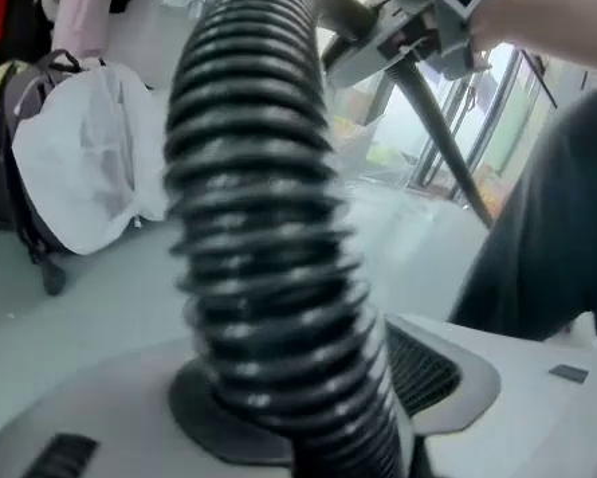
Query: please estimate depth for point (409, 347)
(Unit: cm) No need to be exact.
Result: 7 centimetres.
Query: between point (149, 285) and point (464, 100) which is further from camera
Result: Point (464, 100).
Query: Which sits in front relative to the camera, point (501, 94) or point (403, 44)?
Result: Point (403, 44).
Query: camera distance: point (482, 164) less than point (374, 293)? Yes or no?
Result: No.
